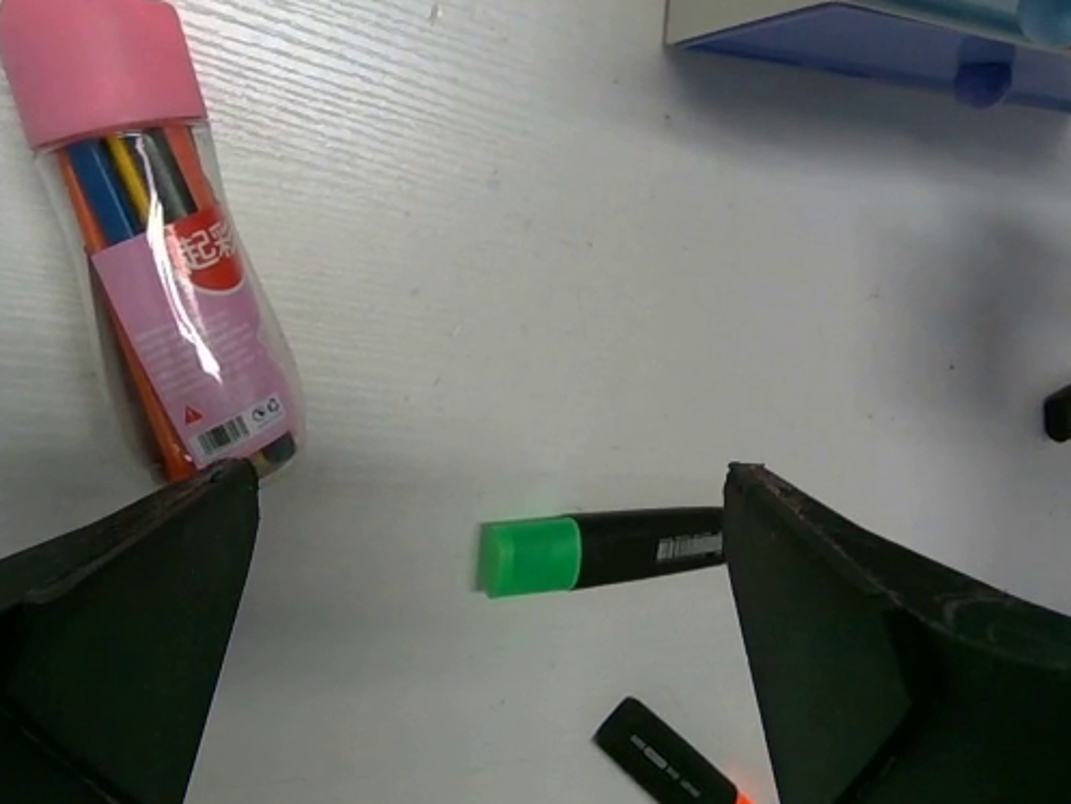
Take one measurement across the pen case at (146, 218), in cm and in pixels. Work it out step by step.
Real size: about 3.7 cm
Edges: (75, 243), (222, 193)
Size in the image = sqrt((222 - 75)^2 + (243 - 193)^2) = 155 px
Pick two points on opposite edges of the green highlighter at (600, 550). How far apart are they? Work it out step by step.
Real size: about 2.5 cm
Edges: (596, 513), (604, 582)
Size in the image = sqrt((604 - 596)^2 + (582 - 513)^2) = 69 px
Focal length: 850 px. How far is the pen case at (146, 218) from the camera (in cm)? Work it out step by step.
Distance from the camera = focal length * real size / size in the image = 850 * 3.7 / 155 = 20.3 cm
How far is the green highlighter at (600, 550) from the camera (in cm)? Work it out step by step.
Distance from the camera = focal length * real size / size in the image = 850 * 2.5 / 69 = 30.8 cm
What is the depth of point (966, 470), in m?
0.405
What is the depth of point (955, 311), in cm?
38.0
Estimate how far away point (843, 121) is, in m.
0.332
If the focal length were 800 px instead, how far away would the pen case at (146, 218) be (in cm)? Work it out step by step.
Distance from the camera = focal length * real size / size in the image = 800 * 3.7 / 155 = 19.1 cm
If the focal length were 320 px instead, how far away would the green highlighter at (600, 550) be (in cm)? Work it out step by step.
Distance from the camera = focal length * real size / size in the image = 320 * 2.5 / 69 = 11.6 cm
